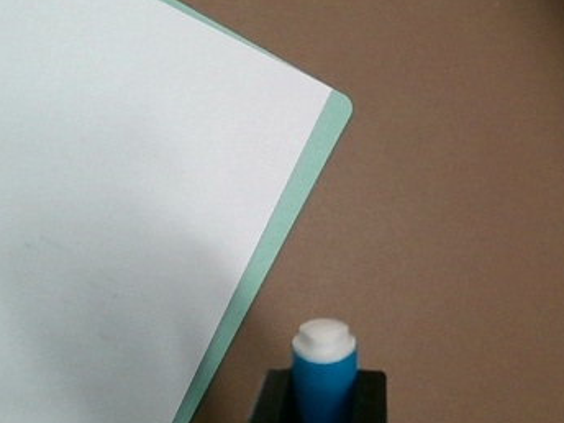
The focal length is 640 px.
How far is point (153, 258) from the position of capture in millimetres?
387

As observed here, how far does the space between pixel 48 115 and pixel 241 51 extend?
11.8 centimetres

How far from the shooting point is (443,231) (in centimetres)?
40.2

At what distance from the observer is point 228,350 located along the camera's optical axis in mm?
390

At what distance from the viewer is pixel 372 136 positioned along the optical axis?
1.313ft

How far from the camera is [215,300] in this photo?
1.274 feet

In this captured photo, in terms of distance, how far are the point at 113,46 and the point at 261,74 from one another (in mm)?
88

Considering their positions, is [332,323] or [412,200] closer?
[332,323]

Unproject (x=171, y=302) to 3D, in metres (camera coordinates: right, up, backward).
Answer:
(-0.063, -0.053, -0.387)

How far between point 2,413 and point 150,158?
16.3cm

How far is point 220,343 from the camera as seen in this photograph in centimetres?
38.8

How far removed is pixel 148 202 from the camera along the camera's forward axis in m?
0.39

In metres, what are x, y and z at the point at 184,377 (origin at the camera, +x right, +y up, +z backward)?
(-0.055, -0.097, -0.386)

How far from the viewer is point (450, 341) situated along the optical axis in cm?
40.1

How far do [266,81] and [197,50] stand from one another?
1.78 inches

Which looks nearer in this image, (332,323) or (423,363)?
(332,323)

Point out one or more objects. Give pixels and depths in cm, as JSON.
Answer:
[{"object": "marker", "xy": [322, 417], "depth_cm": 14.7}]
